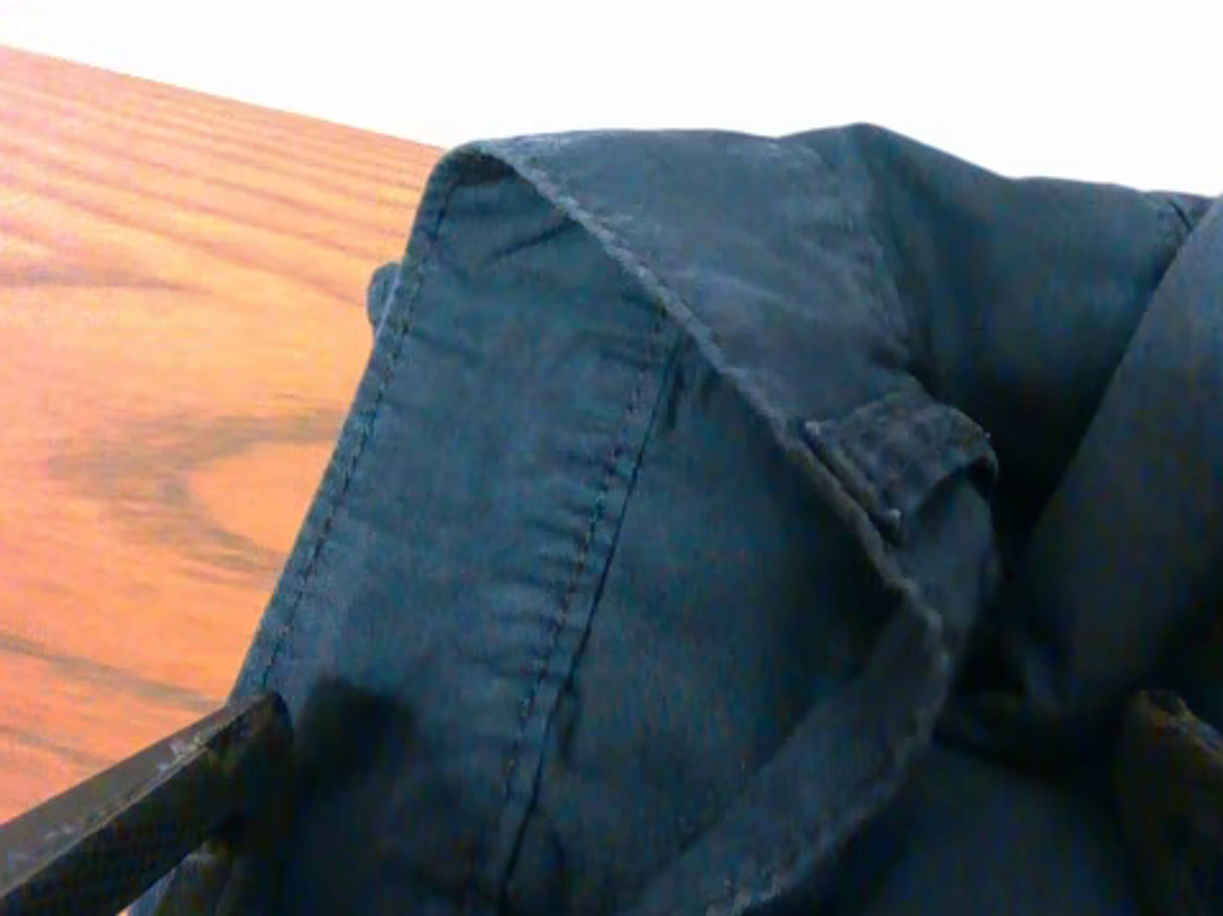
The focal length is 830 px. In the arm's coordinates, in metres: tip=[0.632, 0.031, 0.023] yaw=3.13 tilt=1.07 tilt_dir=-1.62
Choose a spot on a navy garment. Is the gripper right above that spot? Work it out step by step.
Navy garment: pixel (707, 653)
Where the gripper would land: (693, 761)
Error right in the picture: about 0.001 m
Error up in the picture: about 0.008 m
Picture right, in the arm's axes = (cos(yaw), sin(yaw)) = (cos(3.13), sin(3.13)) = (-1.000, 0.012)
Picture up, in the arm's axes = (-sin(yaw), cos(yaw)) = (-0.012, -1.000)
Move = error right * picture right + error up * picture up = 0.001 * (-1.000, 0.012) + 0.008 * (-0.012, -1.000) = (-0.001, -0.008) m
Goal = tip + move = (0.632, 0.031) + (-0.001, -0.008) = (0.631, 0.023) m
Distance to move = sqrt((-0.001)^2 + (-0.008)^2) = 0.008 m
Lined up (within 0.02 m)? 0.008 < 0.02, so yes
